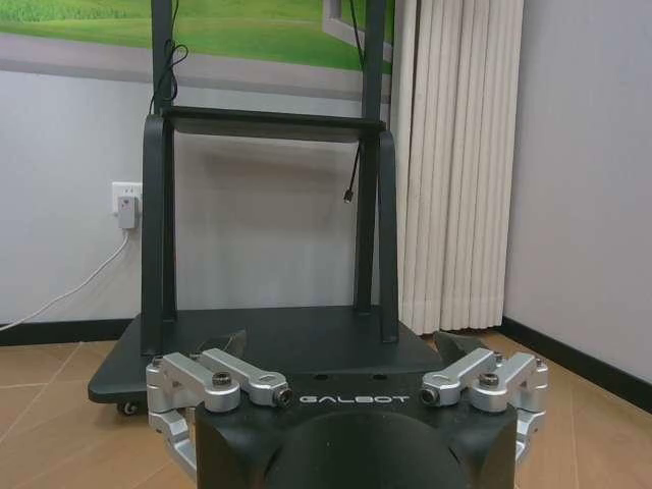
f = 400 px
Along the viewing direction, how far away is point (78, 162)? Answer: 100.5 cm
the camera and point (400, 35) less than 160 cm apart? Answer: yes
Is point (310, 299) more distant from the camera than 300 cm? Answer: no
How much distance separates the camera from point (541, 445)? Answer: 69.8 cm
